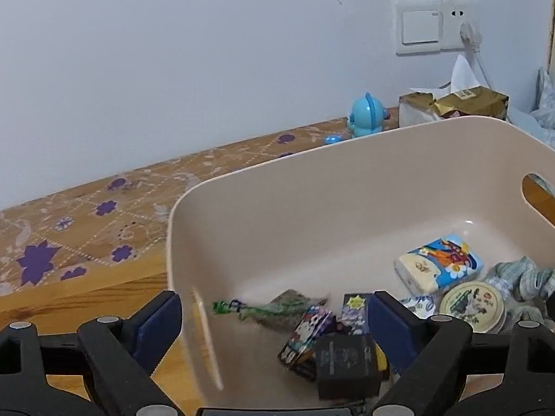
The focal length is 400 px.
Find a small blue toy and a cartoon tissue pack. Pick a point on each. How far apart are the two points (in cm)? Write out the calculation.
Small blue toy: pixel (365, 114), depth ≈ 50.2 cm
Cartoon tissue pack: pixel (438, 261), depth ≈ 31.9 cm
Offset across the image ≈ 16.6 cm
Depth offset = 50.2 − 31.9 = 18.3 cm
Distance = √(offset across the image² + depth offset²) = √(16.6² + 18.3²) = 24.7 cm
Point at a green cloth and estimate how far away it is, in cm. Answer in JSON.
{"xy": [527, 280], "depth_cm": 27.7}
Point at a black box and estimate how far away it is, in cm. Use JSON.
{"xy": [343, 363], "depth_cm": 22.6}
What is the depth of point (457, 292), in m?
0.289
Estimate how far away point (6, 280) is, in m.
0.402
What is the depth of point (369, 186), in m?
0.337
